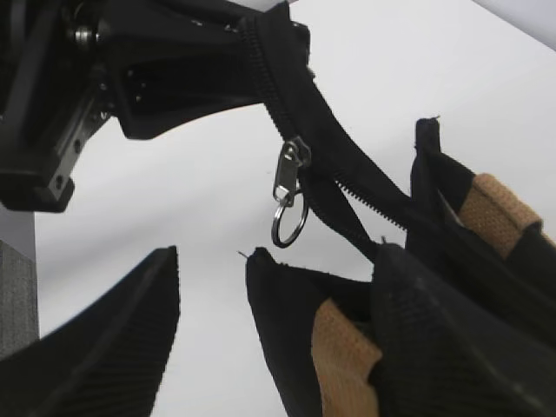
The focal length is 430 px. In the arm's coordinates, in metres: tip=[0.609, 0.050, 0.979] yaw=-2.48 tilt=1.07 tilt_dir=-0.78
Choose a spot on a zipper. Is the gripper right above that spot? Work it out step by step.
Zipper: pixel (287, 114)
Spot straight below the gripper: (345, 409)
Gap right in the picture: about 0.007 m (measured parallel to the ground, though from here the point appears left of the landing spot)
Gap up in the picture: about 0.062 m
Picture right, in the arm's axes = (cos(yaw), sin(yaw)) = (cos(-2.48), sin(-2.48)) = (-0.789, -0.614)
Picture up, in the arm's axes = (-sin(yaw), cos(yaw)) = (0.614, -0.789)
Move = gap right * picture right + gap up * picture up = 0.007 * (-0.789, -0.614) + 0.062 * (0.614, -0.789) = (0.033, -0.053) m
New position = tip + move = (0.609, 0.050) + (0.033, -0.053) = (0.642, -0.003) m
Length of the move = sqrt(0.033^2 + (-0.053)^2) = 0.062 m
Lined up (within 0.02 m)? 0.062 >= 0.02, so no
